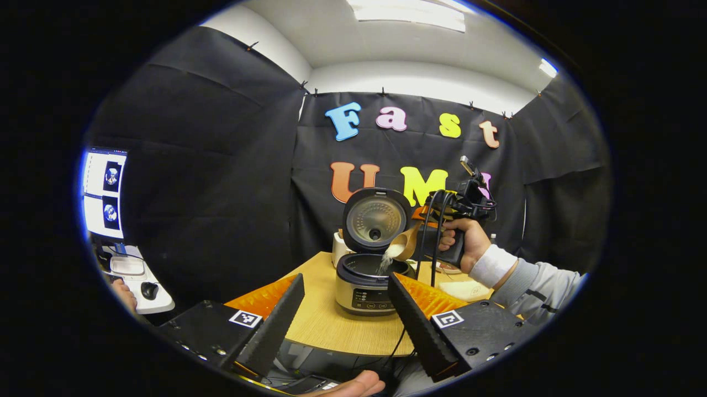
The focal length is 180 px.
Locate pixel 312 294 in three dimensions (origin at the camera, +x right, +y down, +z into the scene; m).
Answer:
(-0.129, 0.349, 0.493)

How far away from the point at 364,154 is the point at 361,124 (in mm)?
268

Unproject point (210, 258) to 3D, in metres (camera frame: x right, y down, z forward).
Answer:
(-0.682, 0.316, 0.607)

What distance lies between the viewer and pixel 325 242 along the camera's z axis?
43.45 inches

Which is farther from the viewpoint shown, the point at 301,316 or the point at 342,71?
the point at 342,71

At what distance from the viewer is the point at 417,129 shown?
109.8 centimetres

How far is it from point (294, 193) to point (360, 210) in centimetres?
69.0

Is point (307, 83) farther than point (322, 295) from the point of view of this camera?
Yes

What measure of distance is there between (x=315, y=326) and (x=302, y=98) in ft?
4.915

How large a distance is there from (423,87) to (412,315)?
1.867 meters

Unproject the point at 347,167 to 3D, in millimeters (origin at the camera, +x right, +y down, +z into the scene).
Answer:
(-29, -246, 1117)

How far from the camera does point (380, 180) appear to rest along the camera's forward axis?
1.100 m

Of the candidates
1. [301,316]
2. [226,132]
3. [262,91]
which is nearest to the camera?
[301,316]

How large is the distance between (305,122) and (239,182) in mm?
708

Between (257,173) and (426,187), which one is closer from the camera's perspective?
(257,173)

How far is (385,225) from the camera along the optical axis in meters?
0.594

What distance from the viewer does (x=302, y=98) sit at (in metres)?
1.102

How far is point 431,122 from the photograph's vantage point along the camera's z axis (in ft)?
3.555

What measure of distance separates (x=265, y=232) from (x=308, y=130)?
83.4 cm

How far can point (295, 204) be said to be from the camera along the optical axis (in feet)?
3.692

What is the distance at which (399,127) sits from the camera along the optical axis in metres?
1.117

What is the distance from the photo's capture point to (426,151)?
3.565ft

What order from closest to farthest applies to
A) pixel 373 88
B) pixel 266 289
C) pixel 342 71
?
pixel 266 289 < pixel 373 88 < pixel 342 71
